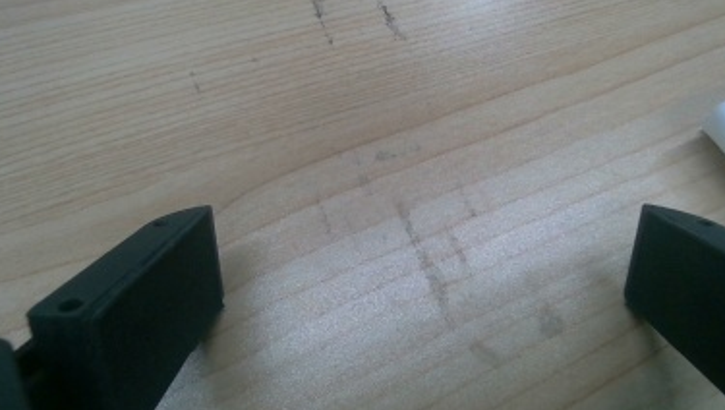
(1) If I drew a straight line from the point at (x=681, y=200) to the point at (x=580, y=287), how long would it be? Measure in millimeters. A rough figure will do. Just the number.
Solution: 39
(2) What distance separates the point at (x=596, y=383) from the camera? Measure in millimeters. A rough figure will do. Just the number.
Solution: 88
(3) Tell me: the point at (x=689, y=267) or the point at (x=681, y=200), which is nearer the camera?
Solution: point at (x=689, y=267)
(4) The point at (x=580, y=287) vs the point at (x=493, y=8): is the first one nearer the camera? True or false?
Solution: True.
